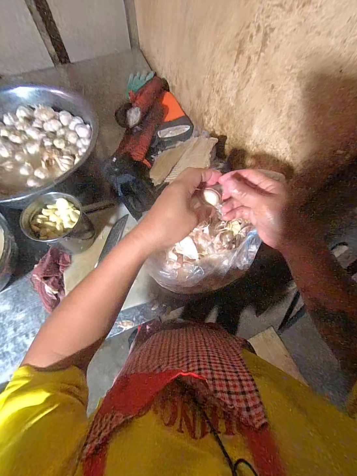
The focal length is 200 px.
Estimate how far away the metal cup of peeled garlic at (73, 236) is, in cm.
51.7
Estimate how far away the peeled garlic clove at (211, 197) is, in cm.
29.4
